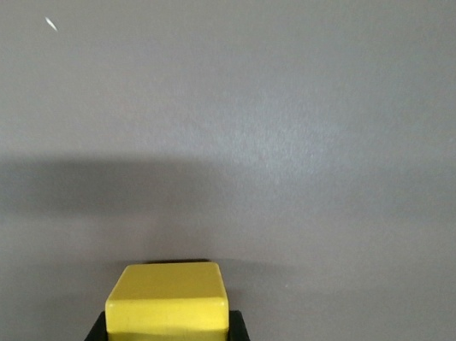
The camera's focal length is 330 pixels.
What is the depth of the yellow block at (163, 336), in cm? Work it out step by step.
Actual size ~ 4.7 cm
Edge pixels: (108, 338), (226, 335)
Size in pixels = sqrt((226 - 108)**2 + (338 - 335)**2) = 118 px
Distance from the camera = focal length * actual size / size in pixels = 330 * 4.7 / 118 = 13.1 cm
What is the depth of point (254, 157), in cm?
17.5
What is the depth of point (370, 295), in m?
0.186
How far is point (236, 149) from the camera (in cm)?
17.4
